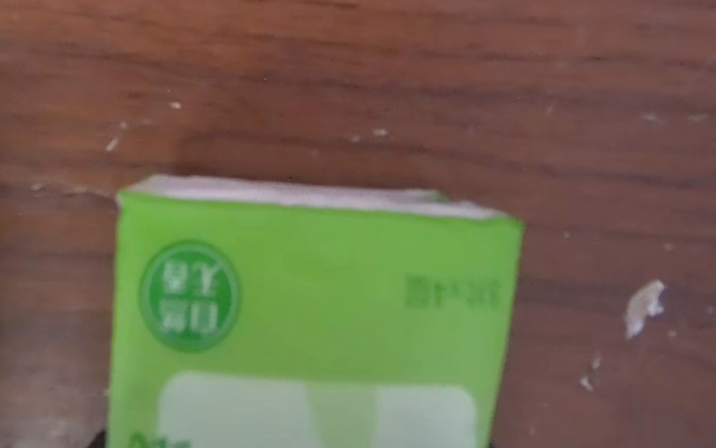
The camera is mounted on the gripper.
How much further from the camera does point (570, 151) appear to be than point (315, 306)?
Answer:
Estimated 3.4 cm.
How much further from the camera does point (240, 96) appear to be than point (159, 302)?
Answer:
Estimated 2.4 cm.
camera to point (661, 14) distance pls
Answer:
That's 10.6 cm.
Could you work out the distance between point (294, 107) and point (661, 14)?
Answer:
The distance is about 6.3 cm.
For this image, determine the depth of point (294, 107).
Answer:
That's 9.5 cm.
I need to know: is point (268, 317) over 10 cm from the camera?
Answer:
no
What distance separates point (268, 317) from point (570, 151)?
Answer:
About 6.1 cm apart.
